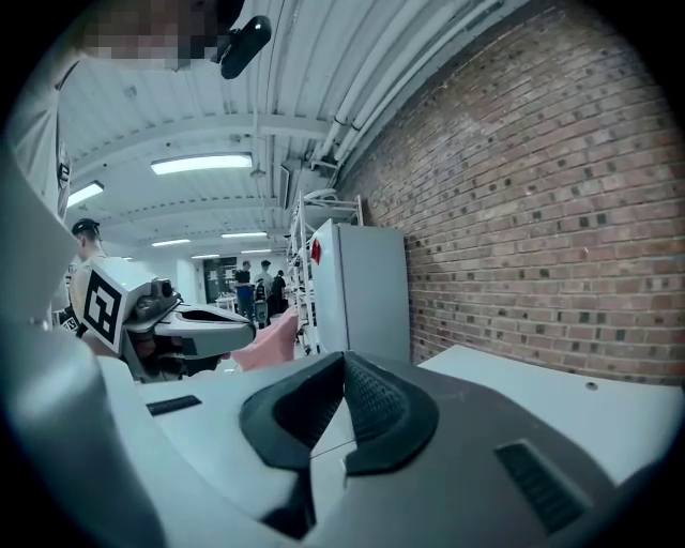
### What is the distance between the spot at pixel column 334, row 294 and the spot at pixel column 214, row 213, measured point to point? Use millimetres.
3876 mm

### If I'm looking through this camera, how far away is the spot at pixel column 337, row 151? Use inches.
58.1 in

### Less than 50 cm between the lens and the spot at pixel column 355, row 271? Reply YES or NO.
NO

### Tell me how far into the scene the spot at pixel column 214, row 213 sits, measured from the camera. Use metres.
2.977 m

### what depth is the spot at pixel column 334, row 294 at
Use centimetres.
89.3 cm

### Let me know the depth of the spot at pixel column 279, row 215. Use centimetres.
358.4 cm

